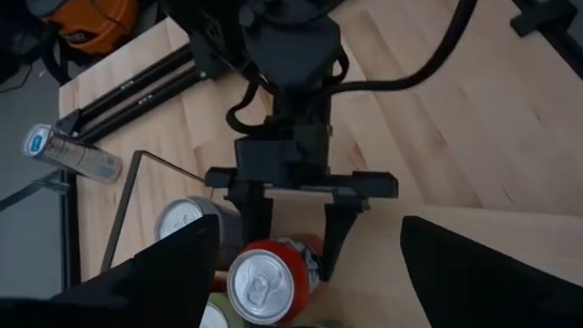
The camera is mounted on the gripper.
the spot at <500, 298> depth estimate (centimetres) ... 6.7
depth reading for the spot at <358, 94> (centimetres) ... 46.5
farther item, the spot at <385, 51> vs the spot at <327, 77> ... spot at <385, 51>
